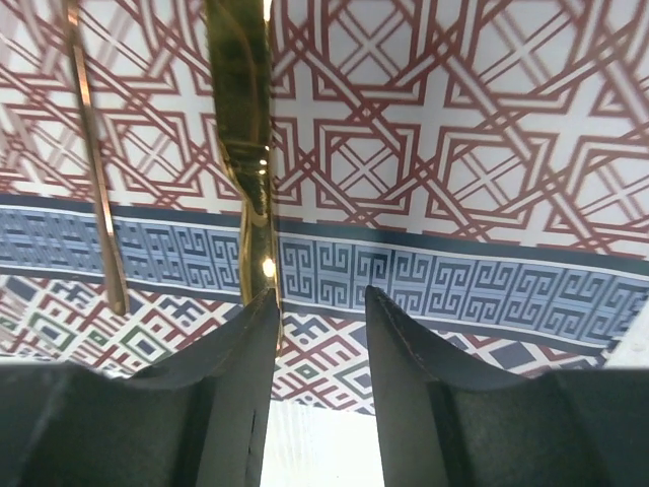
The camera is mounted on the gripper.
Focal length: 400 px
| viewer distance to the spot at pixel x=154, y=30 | 11.4cm |
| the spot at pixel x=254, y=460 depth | 9.5cm |
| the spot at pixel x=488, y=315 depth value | 15.9cm |
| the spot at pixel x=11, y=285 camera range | 21.1cm |
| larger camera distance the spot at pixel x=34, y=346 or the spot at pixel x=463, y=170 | The spot at pixel x=34, y=346 |
